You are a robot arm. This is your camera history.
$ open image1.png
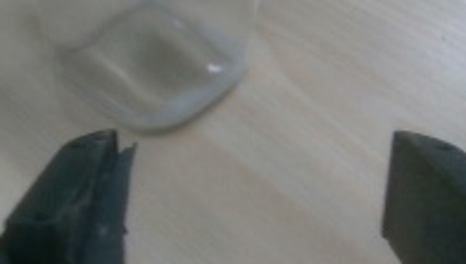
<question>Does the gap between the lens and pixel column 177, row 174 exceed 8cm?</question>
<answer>Yes.</answer>
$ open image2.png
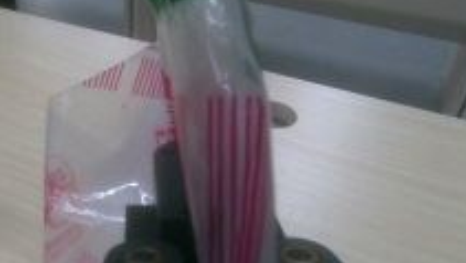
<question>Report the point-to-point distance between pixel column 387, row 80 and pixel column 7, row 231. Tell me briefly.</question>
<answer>About 197.3cm.</answer>
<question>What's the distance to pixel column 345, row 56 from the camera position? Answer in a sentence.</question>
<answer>Pixel column 345, row 56 sits about 223.6cm away.</answer>
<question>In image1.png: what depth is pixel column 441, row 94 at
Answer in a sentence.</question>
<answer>Its depth is about 24.0cm.</answer>
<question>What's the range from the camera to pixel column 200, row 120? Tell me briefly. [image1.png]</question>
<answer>21.0cm or so.</answer>
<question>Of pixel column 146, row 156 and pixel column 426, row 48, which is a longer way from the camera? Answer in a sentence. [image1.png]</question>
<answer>I'd go with pixel column 426, row 48.</answer>
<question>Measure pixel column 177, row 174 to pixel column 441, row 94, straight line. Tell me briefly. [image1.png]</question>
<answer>Around 12.9cm.</answer>
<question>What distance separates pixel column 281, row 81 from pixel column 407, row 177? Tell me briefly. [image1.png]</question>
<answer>Approximately 13.9cm.</answer>
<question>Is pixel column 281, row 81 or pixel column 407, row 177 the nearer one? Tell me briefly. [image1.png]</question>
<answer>Pixel column 407, row 177, it seems.</answer>
